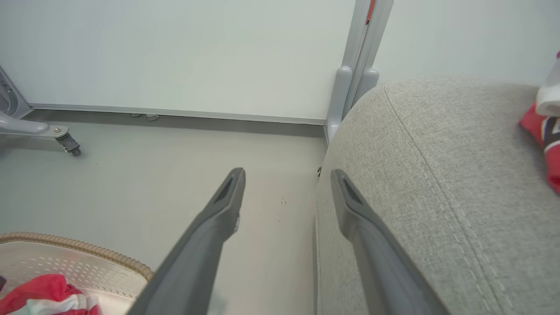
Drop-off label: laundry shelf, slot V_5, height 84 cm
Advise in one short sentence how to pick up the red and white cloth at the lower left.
Pinch a raised fold of the cloth and lift it straight up, clear of the basket's rim.

Report the depth value at the seat seen at x=437, y=175. (in centimetres) Format: JSON
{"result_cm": 14}

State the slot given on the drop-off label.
V_5

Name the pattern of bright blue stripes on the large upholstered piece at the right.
No blue stripes; it's plain grey.

Say the depth of the surface at x=491, y=296. (in centimetres) Format: JSON
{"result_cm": 9}

What's the depth of the surface at x=322, y=25 in this frame? (in centimetres) Format: JSON
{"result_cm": 47}

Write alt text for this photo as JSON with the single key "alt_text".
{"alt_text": "Two dark gripper fingers over a pale floor, between a basket holding red and white cloth and a grey upholstered piece, with a white board behind."}

Report the depth value at the surface at x=221, y=18. (in centimetres) Format: JSON
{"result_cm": 47}

